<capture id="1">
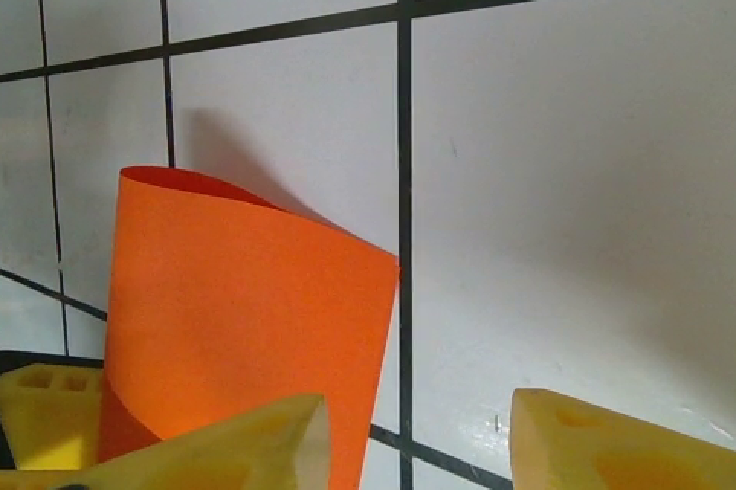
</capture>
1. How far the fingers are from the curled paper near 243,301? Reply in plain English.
The distance separating the curled paper near 243,301 from the fingertips is 7.8 cm.
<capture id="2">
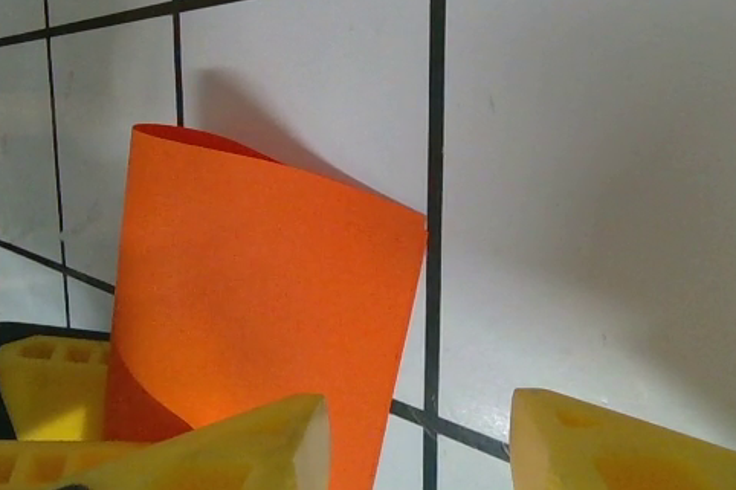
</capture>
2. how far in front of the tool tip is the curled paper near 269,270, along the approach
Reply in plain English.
Measured along the approach axis, the fingertips are short of the curled paper near 269,270 by 5.9 cm.
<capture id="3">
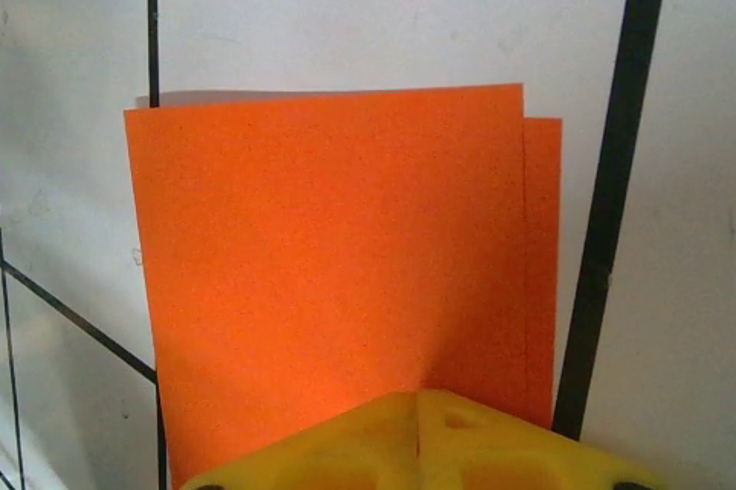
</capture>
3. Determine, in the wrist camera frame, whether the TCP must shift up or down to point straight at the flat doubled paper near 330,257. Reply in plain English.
For pointing at the flat doubled paper near 330,257, the required shift in the wrist image is up.
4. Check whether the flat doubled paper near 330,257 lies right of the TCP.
No.
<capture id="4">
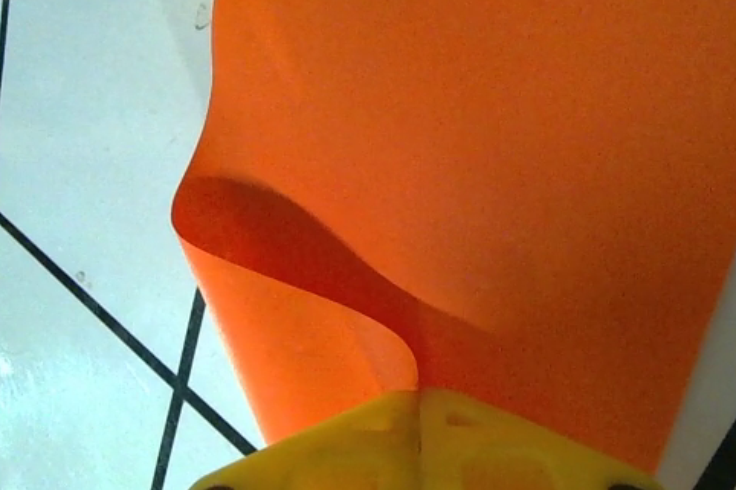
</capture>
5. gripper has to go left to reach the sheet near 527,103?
No.
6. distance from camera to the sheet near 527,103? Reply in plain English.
The sheet near 527,103 is at a depth of 8.8 cm.
